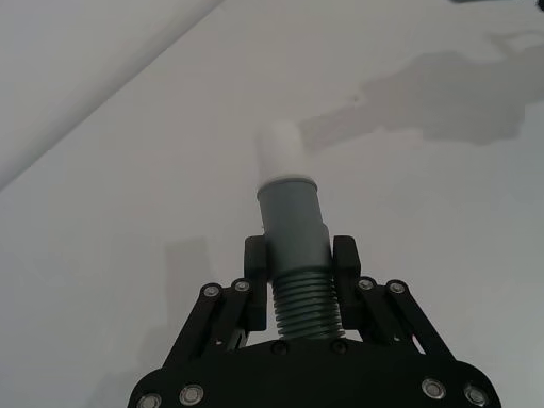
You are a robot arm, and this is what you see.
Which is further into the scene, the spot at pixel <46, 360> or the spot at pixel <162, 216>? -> the spot at pixel <162, 216>
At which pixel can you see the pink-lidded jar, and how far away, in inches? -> not found
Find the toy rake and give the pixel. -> toy rake not found
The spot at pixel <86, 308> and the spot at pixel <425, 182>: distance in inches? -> 9.2 inches
